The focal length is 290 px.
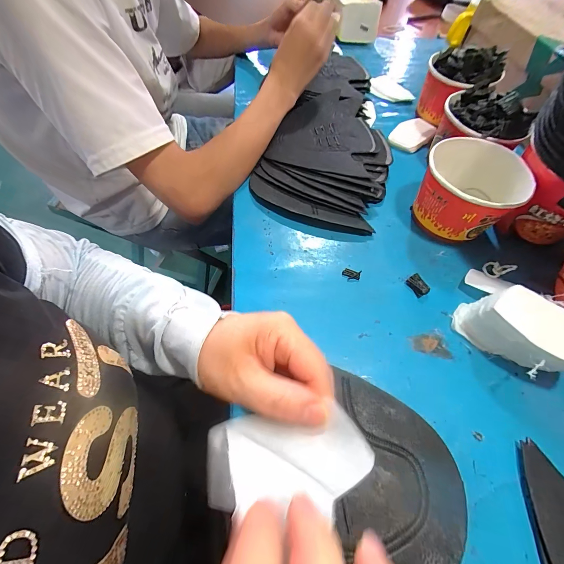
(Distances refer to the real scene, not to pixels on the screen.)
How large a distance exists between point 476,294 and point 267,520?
0.338 meters

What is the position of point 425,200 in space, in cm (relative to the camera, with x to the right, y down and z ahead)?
(18.5, -10.5, 37.3)

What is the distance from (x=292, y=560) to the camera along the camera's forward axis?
0.100 m

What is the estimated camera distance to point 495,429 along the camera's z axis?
277 mm

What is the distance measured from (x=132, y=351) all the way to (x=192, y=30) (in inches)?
26.01

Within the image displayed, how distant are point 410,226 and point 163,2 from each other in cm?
60.2

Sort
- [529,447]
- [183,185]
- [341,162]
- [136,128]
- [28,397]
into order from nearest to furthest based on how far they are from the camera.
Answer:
[28,397], [529,447], [136,128], [183,185], [341,162]

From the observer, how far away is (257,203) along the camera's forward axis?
41.0 cm

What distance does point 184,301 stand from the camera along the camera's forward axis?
0.738 feet

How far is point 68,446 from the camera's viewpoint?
152 mm

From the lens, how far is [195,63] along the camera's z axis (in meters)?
0.935

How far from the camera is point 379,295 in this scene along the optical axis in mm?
351

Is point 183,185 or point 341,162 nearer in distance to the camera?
point 183,185

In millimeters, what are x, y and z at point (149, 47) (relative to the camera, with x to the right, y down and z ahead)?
(-186, -331, 408)

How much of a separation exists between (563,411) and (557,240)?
222 mm

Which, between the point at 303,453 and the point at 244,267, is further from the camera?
the point at 244,267

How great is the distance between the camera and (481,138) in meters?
0.381

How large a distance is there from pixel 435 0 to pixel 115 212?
115.5 centimetres

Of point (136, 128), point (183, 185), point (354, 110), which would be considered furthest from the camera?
point (354, 110)

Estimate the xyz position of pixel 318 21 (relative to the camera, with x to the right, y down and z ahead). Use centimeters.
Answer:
(5.7, -40.2, 44.6)

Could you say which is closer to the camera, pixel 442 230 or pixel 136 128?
pixel 136 128

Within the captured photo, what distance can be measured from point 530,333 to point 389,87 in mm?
547

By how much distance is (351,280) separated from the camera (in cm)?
35.8
